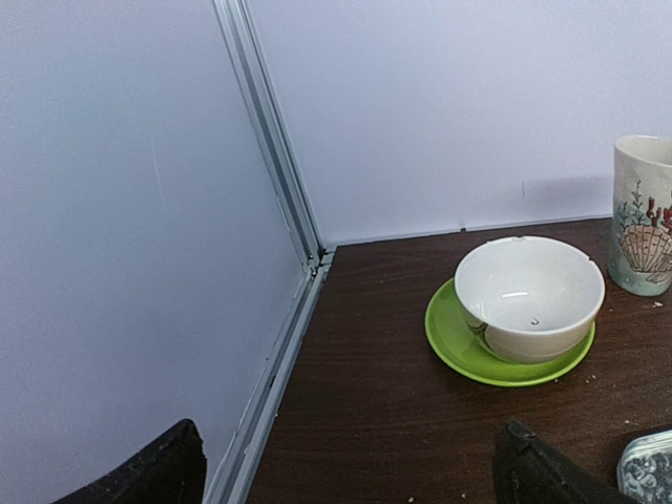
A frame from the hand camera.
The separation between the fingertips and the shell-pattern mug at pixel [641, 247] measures 312mm.
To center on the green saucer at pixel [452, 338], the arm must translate right.
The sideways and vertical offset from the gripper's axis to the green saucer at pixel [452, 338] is 87mm right and 88mm down.
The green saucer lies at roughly 282mm from the camera.
